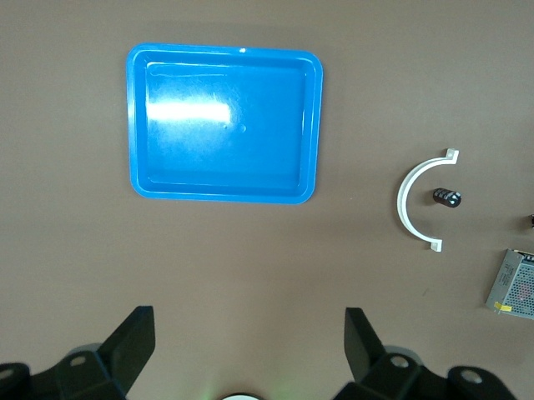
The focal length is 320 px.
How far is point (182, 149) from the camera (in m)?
0.60
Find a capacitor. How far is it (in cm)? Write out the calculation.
Pixel: (447, 197)
Edges: (433, 194), (460, 201)
Span in pixels = sqrt((460 - 433)**2 + (201 - 194)**2) = 28 px
Physical span ~ 4.9 cm
Distance from the camera = focal length * physical span / span in pixels = 320 * 4.9 / 28 = 56.0 cm
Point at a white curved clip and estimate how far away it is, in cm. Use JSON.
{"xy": [451, 157], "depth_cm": 59.0}
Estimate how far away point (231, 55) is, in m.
0.54
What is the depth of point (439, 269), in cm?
65.9
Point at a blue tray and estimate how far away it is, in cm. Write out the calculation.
Pixel: (223, 118)
Edges: (128, 119), (318, 128)
Span in pixels = sqrt((318 - 128)**2 + (128 - 119)**2) = 190 px
Physical span ~ 33.2 cm
Distance from the camera = focal length * physical span / span in pixels = 320 * 33.2 / 190 = 55.9 cm
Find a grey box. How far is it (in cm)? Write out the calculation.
Pixel: (511, 296)
Edges: (509, 314), (520, 251)
Span in pixels = sqrt((520 - 509)**2 + (314 - 251)**2) = 64 px
Physical span ~ 13.0 cm
Distance from the camera = focal length * physical span / span in pixels = 320 * 13.0 / 64 = 65.0 cm
